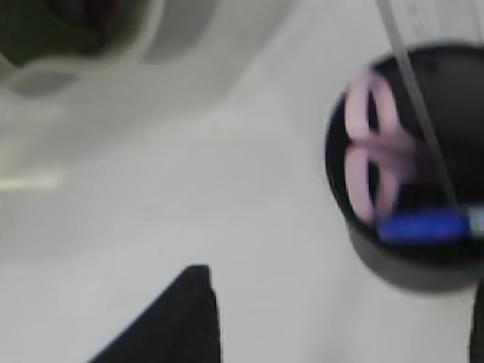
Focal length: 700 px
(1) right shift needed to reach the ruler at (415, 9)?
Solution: yep
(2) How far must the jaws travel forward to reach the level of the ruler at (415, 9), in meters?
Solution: approximately 0.118 meters
